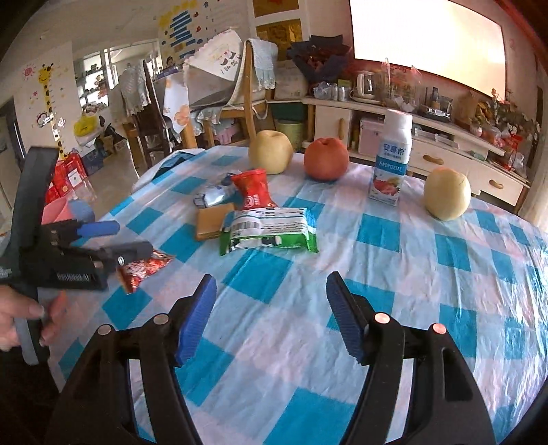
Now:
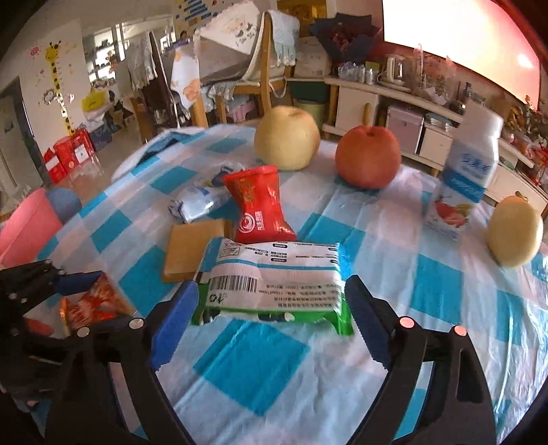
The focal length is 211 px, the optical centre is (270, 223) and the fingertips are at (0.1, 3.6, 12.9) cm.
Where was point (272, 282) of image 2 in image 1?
[267, 224]
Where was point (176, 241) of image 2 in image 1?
[203, 217]
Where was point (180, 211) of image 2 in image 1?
[204, 199]
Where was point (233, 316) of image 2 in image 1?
[246, 245]
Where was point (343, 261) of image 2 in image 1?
[308, 216]
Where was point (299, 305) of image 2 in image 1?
[283, 232]
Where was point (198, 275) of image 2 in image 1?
[222, 229]
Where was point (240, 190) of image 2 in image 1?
[243, 183]
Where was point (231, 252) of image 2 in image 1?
[241, 213]
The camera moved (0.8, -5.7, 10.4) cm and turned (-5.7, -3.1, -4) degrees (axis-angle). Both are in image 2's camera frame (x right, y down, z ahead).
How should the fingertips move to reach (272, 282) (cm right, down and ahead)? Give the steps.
Same point in image 1: (267, 224)
Lens distortion: small
Without the rotation = (267, 224) rotated by (5.7, 3.1, 4) degrees = (279, 203)
Parallax in y = 203 − 282 = -79 px
Pixels from centre = 203 − 223 = -20 px
Depth = (focal length × move down − pixels from centre × move ahead) ÷ parallax = (211 × (-5.7) − (-20) × 10.4) ÷ (-79) = (-1202.7 − (-208)) ÷ (-79) = -994.7 ÷ (-79) = 12.6 cm
Right of the camera = (x − centre x) × depth ÷ focal length = (272 − 270) × 12.6 ÷ 211 = 0.1 cm
Down from the camera = (y − centre y) × depth ÷ focal length = (282 − 223) × 12.6 ÷ 211 = 3.5 cm
Offset = (right, down, depth) − fingertips = (0.1, 3.5, 12.6) − (0.1, 3.6, 12.9) = (0.0, -0.1, -0.3) cm
Is that point where the fingertips would close? yes
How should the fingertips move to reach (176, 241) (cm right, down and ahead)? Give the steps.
Same point in image 1: (203, 217)
Lens distortion: small
Without the rotation = (203, 217) rotated by (5.7, 3.1, 4) degrees = (216, 192)
Parallax in y = 192 − 241 = -49 px
Pixels from centre = 192 − 223 = -31 px
Depth = (focal length × move down − pixels from centre × move ahead) ÷ parallax = (211 × (-5.7) − (-31) × 10.4) ÷ (-49) = (-1202.7 − (-322.4)) ÷ (-49) = -880.3 ÷ (-49) = 18.0 cm
Right of the camera ≈ -8.6 cm
Down from the camera ≈ 1.7 cm
Offset = (right, down, depth) − fingertips = (-8.6, 1.7, 18.0) − (0.1, 3.6, 12.9) = (-8.7, -1.9, 5.1) cm
Is that point where the fingertips would close? no
